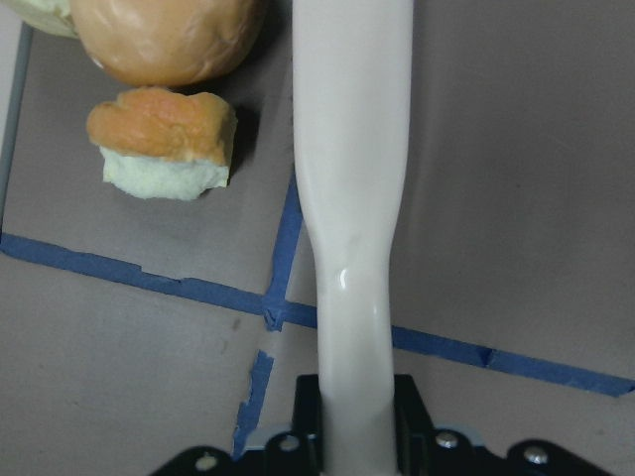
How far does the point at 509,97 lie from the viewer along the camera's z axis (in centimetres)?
22.0

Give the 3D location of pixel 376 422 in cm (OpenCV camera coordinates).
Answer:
(1.8, 5.9, 14.6)

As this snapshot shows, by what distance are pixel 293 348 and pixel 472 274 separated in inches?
3.68

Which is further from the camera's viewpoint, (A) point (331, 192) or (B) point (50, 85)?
(B) point (50, 85)

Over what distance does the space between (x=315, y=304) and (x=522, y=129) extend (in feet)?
0.427

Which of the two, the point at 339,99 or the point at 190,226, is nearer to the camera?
the point at 339,99

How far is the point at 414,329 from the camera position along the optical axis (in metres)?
0.222

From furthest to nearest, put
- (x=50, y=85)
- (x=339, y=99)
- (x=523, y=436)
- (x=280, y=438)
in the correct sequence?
1. (x=523, y=436)
2. (x=50, y=85)
3. (x=339, y=99)
4. (x=280, y=438)

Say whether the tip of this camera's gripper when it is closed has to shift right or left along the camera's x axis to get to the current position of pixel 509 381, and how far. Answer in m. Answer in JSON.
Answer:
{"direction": "right", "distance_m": 0.082}

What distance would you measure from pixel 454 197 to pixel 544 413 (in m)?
0.116

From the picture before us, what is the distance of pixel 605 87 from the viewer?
0.223m

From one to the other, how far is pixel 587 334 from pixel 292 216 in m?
0.157

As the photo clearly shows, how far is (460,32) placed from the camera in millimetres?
217

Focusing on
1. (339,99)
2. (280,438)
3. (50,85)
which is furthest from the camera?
(50,85)

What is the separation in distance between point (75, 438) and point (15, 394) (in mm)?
34

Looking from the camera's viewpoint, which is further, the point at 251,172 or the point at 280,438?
the point at 251,172

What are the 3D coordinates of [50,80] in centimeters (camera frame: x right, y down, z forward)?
(-12.1, -7.1, 20.6)

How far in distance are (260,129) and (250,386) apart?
0.120m

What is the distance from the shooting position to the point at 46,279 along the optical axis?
210 mm

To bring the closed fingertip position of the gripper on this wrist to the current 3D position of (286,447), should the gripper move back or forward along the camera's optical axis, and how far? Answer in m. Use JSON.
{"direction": "back", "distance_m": 0.049}

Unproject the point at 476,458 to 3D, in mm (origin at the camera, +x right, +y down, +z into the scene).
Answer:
(36, 51, 107)

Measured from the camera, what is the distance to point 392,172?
151mm

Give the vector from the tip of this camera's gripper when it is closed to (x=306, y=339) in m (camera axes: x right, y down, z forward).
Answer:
(-0.018, -0.009, 0.059)

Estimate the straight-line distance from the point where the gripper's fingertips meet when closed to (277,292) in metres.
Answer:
0.073

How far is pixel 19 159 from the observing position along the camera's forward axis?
0.678 ft

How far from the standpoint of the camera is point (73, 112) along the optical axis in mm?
208

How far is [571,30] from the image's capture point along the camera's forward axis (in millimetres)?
221
